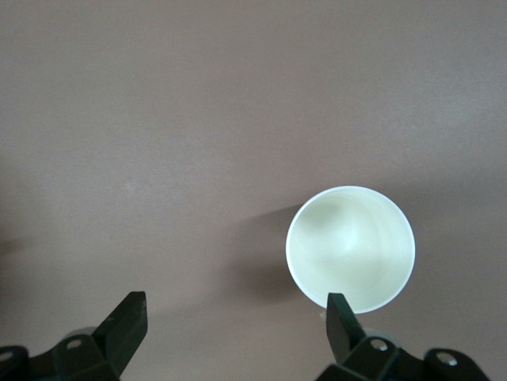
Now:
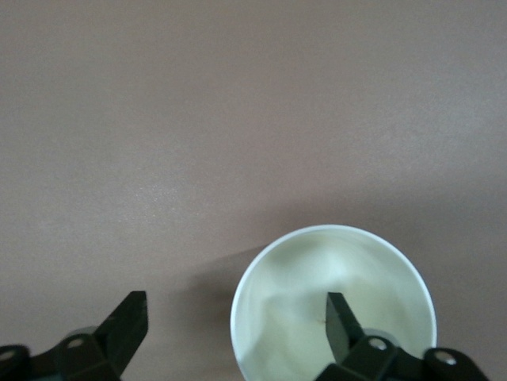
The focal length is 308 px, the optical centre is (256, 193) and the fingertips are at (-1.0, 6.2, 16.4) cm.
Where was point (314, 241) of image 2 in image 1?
[335, 205]
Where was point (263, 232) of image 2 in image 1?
[296, 195]
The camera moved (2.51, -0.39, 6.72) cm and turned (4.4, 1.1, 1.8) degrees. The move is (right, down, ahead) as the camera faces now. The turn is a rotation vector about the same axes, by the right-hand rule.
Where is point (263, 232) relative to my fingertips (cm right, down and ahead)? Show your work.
In image 1: (296, 195)
Lens distortion: small
With the camera's turn undone = (296, 195) rotated by (-4.4, -1.1, -1.8) degrees = (291, 218)
Parallax in x = 291 - 263 = 28 px
Pixels from centre = 291 - 256 = 35 px
Depth = (focal length · move right - pixels from centre · move ahead) / parallax = (308 · 2.51 - 35 · 6.72) / 28 = (773.08 - 235.2) / 28 = 537.88 / 28 = 19.2 cm
Right of the camera = (x - centre x) · depth / focal length = (263 - 256) · 19.2 / 308 = 0.4 cm
Down from the camera = (y - centre y) · depth / focal length = (232 - 193) · 19.2 / 308 = 2.4 cm
Offset = (right, down, depth) - fingertips = (0.4, 2.4, 19.2) - (-1.0, 6.2, 16.4) = (1.4, -3.8, 2.8) cm
If I closed now, would that point be between the fingertips? no
